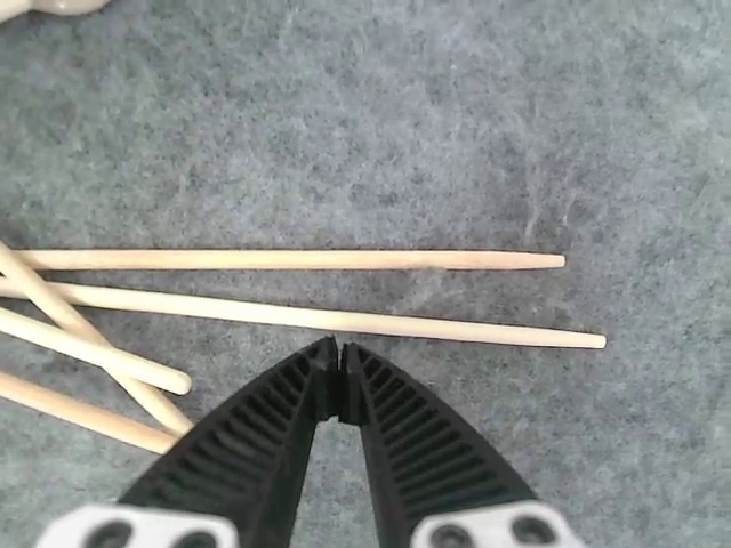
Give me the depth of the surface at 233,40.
0.156 metres
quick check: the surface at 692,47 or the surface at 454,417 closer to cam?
the surface at 454,417
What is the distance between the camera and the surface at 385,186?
0.158 metres
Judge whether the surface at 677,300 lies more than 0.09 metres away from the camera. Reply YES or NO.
YES
